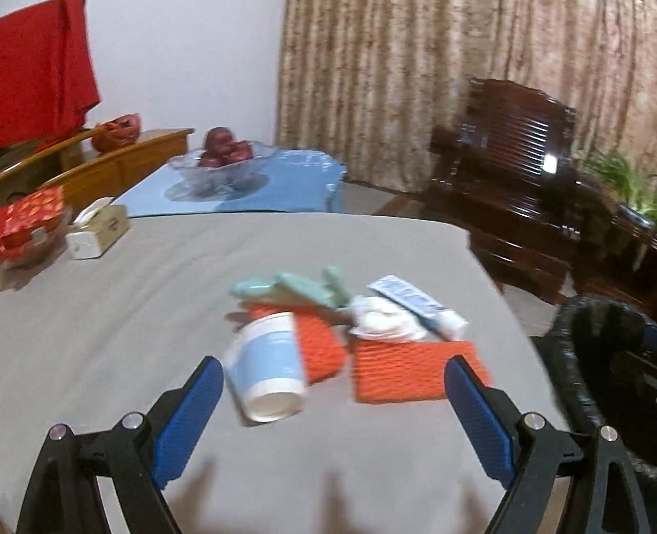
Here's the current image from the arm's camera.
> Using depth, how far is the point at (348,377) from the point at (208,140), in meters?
0.597
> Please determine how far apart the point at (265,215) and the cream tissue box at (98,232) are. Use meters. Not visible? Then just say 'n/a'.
0.320
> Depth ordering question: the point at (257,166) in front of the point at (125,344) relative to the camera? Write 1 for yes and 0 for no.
0
